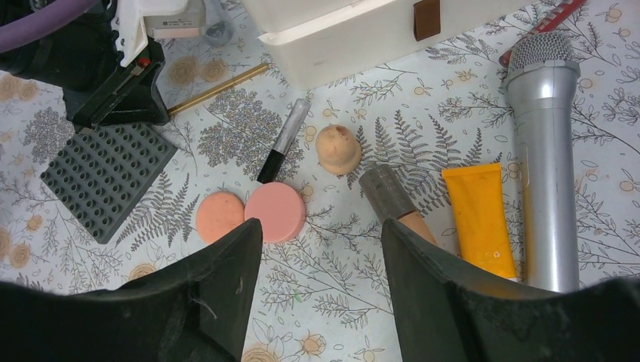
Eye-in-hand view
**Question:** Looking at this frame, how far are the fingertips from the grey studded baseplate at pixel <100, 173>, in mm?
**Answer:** 325mm.

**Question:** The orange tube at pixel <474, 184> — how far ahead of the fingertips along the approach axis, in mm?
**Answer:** 87mm from the fingertips.

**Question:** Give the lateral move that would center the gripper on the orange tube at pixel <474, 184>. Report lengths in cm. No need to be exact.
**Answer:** 12cm right or so.

